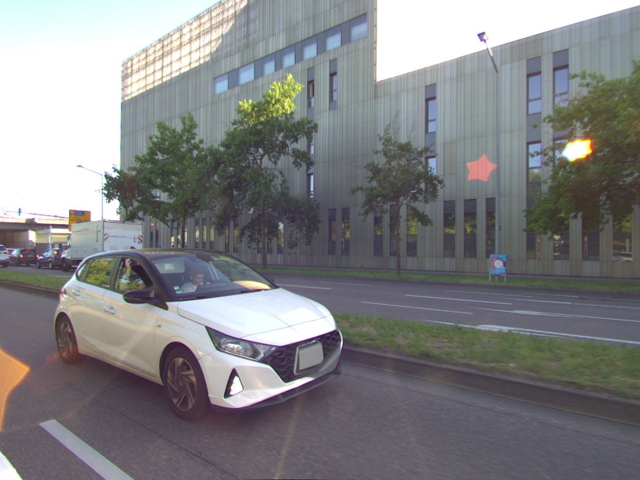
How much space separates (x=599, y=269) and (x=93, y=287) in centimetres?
2453

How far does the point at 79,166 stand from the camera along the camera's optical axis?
40.7 metres

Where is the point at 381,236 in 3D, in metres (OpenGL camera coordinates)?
(4.48, 0.28, -29.84)

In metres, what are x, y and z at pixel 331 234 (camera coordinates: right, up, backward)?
(0.89, 0.46, -33.02)

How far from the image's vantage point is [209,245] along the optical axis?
1648 inches

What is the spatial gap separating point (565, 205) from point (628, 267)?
8.59m

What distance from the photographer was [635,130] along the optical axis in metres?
13.4

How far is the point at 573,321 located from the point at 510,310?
1777mm

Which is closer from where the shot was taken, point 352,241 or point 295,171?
point 352,241

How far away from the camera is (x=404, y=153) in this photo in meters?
21.9

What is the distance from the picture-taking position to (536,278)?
20609mm

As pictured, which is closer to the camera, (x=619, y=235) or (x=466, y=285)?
(x=466, y=285)

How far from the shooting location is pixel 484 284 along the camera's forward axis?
697 inches

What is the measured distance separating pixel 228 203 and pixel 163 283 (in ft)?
77.3

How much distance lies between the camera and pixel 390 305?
1020 cm

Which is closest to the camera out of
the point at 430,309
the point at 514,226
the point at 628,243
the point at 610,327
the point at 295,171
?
the point at 610,327

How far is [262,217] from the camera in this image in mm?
30551

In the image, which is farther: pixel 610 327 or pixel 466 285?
pixel 466 285

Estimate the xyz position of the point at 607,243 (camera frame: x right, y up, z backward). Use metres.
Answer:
(14.92, -0.18, -21.95)

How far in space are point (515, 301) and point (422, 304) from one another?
3.08 meters

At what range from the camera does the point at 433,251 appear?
27.4m

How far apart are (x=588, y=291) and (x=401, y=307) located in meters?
9.74

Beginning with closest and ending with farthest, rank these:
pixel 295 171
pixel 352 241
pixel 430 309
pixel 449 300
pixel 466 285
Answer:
pixel 430 309 < pixel 449 300 < pixel 466 285 < pixel 352 241 < pixel 295 171
